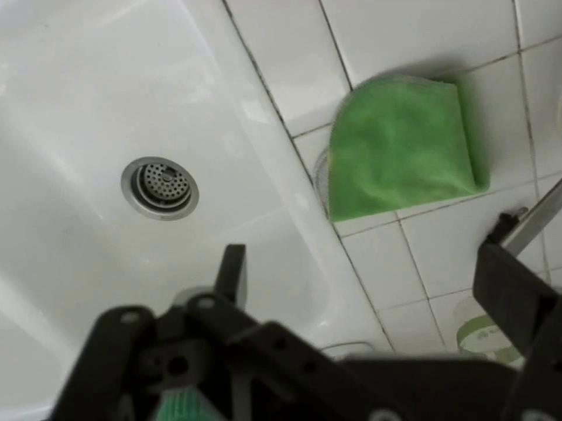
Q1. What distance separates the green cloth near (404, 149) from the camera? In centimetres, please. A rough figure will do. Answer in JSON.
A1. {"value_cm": 31}

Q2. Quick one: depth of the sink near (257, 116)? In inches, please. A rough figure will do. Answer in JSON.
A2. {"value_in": 13}

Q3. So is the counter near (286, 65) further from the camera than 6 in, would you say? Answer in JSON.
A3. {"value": true}

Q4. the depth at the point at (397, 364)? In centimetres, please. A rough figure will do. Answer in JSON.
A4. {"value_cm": 9}

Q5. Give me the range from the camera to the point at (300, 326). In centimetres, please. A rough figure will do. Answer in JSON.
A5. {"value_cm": 50}

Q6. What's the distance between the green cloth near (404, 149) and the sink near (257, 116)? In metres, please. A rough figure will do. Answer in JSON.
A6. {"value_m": 0.11}

